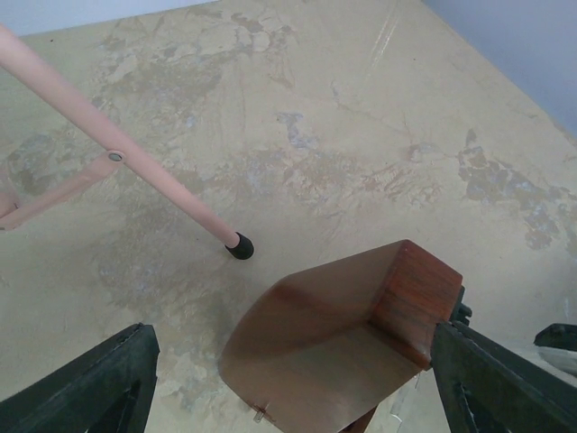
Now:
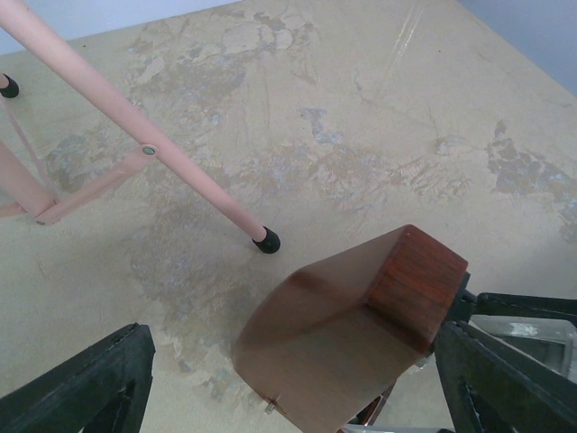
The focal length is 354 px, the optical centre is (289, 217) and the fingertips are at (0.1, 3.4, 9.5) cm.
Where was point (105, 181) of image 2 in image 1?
[71, 186]
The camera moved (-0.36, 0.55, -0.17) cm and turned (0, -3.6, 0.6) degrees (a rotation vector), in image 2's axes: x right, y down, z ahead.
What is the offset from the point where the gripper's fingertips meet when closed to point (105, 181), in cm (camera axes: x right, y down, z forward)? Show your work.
In image 1: (71, 186)
Lens distortion: small
Without the rotation = (71, 186) rotated by (0, 3.6, -0.6) degrees = (100, 189)
Disparity in y = 189 - 181 = 8 px, too small to triangulate
Depth by eye ≈ 21.2 cm
Right of the camera = (x - centre x) × depth / focal length = (105 - 289) × 21.2 / 354 = -11.0 cm
Down from the camera = (y - centre y) × depth / focal length = (181 - 217) × 21.2 / 354 = -2.2 cm
From the fingertips = (right, down, depth) - fingertips = (-11.0, -2.2, 21.2) - (0.1, 3.4, 9.5) = (-11.1, -5.6, 11.7) cm
Between the fingers? no
